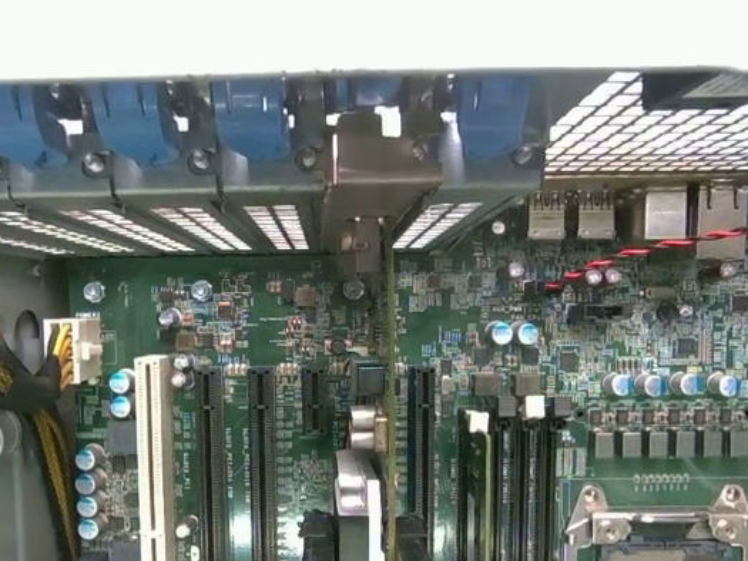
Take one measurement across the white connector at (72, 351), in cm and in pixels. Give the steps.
Real span ≈ 2.3 cm
Edges: (72, 318), (72, 383)
Span in pixels = 383 − 318 = 65 px
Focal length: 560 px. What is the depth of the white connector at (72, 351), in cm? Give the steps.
Distance = focal length × real span / span in pixels = 560 × 2.3 / 65 = 19.8 cm
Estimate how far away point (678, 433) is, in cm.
21.4
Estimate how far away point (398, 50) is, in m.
0.064
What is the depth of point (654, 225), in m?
0.188
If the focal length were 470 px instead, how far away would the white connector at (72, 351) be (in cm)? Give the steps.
Distance = focal length × real span / span in pixels = 470 × 2.3 / 65 = 16.6 cm
